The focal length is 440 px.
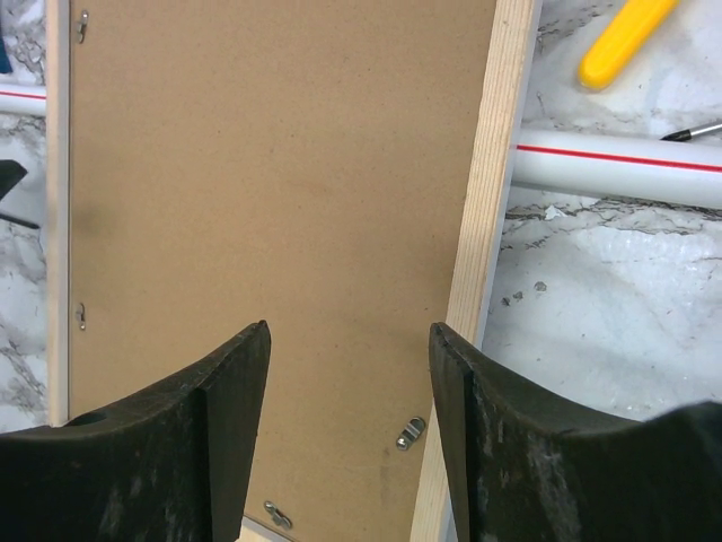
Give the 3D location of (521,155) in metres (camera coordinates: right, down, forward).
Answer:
(0.073, -0.055, 0.204)

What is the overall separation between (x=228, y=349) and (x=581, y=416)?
0.085 meters

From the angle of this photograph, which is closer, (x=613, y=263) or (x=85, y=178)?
(x=613, y=263)

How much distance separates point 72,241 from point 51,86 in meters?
0.113

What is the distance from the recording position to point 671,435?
3.6cm

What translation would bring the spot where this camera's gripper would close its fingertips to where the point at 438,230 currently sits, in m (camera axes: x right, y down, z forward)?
(0.041, -0.040, 0.062)

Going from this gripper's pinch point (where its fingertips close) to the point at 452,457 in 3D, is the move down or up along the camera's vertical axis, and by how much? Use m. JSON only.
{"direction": "down", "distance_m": 0.026}

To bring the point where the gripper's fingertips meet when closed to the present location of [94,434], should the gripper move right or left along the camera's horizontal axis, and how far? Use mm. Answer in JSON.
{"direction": "left", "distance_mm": 31}

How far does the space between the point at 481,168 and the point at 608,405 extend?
0.130 metres

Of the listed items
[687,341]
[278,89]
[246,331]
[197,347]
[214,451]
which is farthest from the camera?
[197,347]

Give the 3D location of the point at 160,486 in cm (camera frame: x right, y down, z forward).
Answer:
(-3.3, 3.4, 7.1)

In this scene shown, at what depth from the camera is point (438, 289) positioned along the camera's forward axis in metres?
0.215

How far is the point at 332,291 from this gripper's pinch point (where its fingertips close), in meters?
0.094

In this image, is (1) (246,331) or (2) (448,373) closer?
(2) (448,373)

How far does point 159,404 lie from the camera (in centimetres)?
8.2

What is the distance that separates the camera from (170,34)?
10.78 inches

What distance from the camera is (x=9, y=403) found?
16.91 inches

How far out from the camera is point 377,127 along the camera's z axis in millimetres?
219

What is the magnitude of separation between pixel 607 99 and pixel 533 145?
48 millimetres

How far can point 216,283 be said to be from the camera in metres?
0.279

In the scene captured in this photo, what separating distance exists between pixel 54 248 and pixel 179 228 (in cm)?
12.9

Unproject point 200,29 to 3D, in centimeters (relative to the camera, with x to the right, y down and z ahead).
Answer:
(-9.9, -14.7, 26.3)

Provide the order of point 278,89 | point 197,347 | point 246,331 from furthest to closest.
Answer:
point 197,347, point 278,89, point 246,331

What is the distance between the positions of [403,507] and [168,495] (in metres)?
0.194

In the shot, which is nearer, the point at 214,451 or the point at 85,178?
the point at 214,451

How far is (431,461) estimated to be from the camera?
22.5cm

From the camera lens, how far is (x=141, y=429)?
67mm
